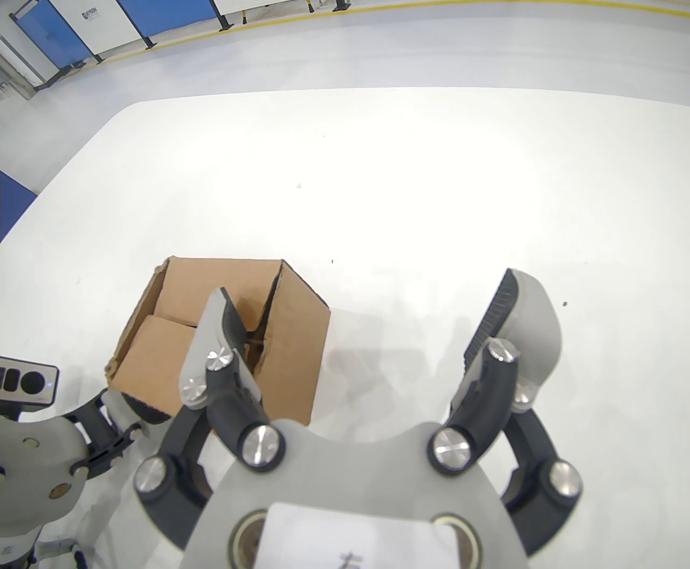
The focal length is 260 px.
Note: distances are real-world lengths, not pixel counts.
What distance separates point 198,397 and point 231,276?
71 millimetres

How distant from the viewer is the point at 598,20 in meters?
1.536

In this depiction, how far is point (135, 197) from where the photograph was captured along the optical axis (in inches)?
12.89

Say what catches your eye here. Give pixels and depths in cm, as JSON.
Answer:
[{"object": "carton", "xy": [294, 351], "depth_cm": 14.3}]

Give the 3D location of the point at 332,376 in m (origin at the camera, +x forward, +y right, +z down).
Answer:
(0.179, -0.014, 0.070)

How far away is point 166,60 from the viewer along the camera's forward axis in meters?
2.801

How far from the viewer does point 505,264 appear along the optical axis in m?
0.193

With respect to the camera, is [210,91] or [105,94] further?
[105,94]

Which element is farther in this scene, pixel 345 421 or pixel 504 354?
pixel 345 421

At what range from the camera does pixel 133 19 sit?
9.713 feet

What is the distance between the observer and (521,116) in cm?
26.4

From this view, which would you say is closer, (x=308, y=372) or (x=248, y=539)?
(x=248, y=539)

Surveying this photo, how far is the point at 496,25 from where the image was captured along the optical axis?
1719 mm

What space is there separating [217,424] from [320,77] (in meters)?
2.316

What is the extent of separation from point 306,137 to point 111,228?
274mm

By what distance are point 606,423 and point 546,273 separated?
0.316 feet

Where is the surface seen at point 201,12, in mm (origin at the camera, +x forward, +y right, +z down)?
(2886, -1893, -3239)

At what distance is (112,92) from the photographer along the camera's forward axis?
8.811ft
